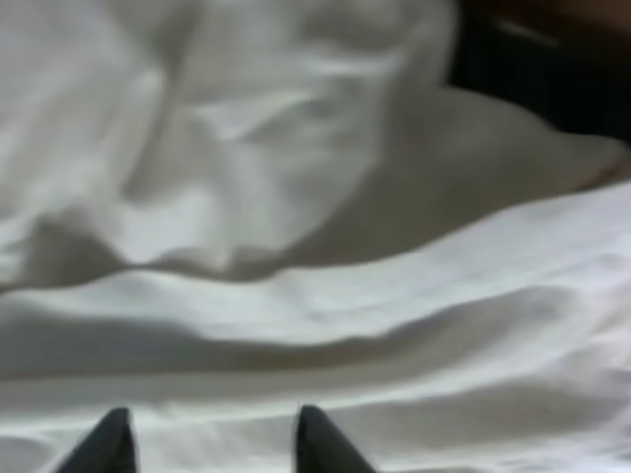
**Question:** Determine whether the surface at <98, 454> is positioned farther from the camera than the surface at <419, 4>.
**Answer:** nope

**Question:** What's the distance from my viewpoint to the surface at <22, 323>? Round it. Spell it out.
**Answer:** twelve centimetres

**Question:** How far does the surface at <27, 371> lie from the point of view of this shot? Round it. Spell it out.
**Answer:** twelve centimetres

**Question:** Camera-to-surface at <16, 376> range? Round it. Spell it out.
**Answer:** twelve centimetres

**Question:** Is the surface at <124, 298> less than 23 centimetres away from where the picture was taken?
**Answer:** yep

**Question:** What is the distance between the camera and the surface at <272, 356>? Round it. Spell it out.
**Answer:** fourteen centimetres

**Question:** Find the real distance, not the image one, between the surface at <272, 356> and the surface at <419, 4>. Round it. Spell it out.
**Answer:** eight centimetres

**Question:** Estimate the true distance between the surface at <22, 323> and the surface at <98, 454>. Round it. Spell it out.
**Answer:** six centimetres

